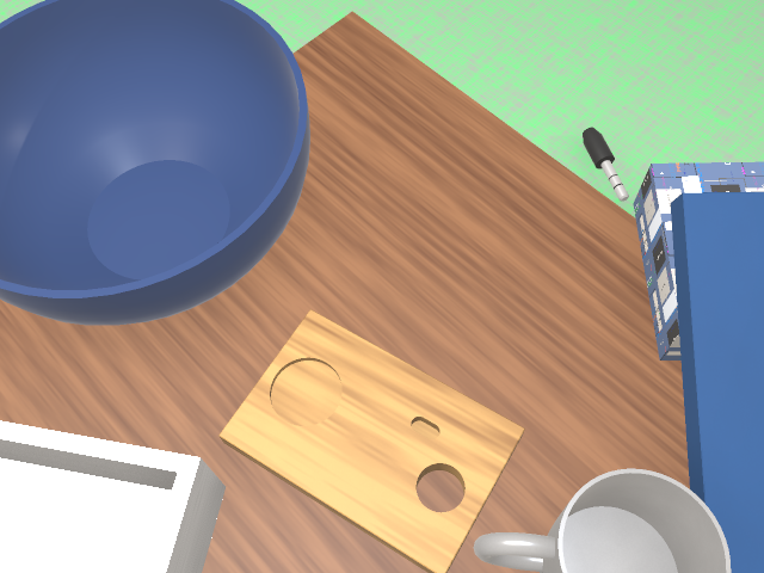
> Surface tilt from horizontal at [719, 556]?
about 89°
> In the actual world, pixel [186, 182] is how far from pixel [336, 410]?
about 8 inches
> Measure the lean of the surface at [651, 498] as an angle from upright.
about 1°
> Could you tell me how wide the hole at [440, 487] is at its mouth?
about 1 inch
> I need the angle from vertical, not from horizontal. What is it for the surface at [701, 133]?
about 90°
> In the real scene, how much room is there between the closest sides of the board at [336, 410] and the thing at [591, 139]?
about 7 inches
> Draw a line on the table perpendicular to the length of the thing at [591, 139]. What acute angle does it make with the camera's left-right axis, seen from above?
about 13°
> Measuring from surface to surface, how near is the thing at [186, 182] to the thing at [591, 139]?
about 7 inches
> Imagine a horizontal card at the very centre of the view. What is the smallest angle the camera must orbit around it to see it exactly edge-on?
about 62°
